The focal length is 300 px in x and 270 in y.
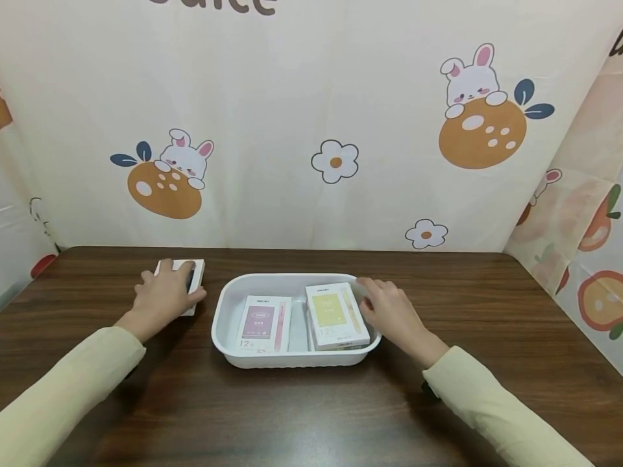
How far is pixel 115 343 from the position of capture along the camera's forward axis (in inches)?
13.14

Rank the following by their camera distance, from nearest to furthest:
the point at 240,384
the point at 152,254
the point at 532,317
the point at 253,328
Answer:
the point at 240,384 → the point at 253,328 → the point at 532,317 → the point at 152,254

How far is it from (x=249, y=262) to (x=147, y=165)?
0.273 m

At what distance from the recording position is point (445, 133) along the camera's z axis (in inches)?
20.57

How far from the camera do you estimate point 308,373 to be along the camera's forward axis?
440 millimetres

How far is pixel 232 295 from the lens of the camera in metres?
0.499

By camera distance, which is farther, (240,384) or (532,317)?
(532,317)

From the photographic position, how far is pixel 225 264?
621 mm

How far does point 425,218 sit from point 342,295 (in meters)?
0.280

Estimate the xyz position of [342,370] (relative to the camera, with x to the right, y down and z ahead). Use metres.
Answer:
(0.046, 0.227, 0.447)

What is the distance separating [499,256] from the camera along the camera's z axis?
2.332 feet

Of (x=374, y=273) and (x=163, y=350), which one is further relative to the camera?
(x=374, y=273)

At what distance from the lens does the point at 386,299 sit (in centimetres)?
42.9

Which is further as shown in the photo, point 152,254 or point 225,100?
point 152,254

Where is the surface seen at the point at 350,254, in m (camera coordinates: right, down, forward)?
(0.091, 0.055, 0.694)

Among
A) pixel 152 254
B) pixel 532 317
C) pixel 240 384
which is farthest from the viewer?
pixel 152 254

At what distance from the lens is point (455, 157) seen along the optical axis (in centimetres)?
54.2

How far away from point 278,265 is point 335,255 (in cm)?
13.9

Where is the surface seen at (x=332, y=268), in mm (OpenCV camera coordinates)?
(44, 82, 637)

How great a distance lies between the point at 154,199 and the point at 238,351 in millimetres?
350

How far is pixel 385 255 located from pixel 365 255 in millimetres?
48

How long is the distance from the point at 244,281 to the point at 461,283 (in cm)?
43.9

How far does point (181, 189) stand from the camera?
1.810 ft
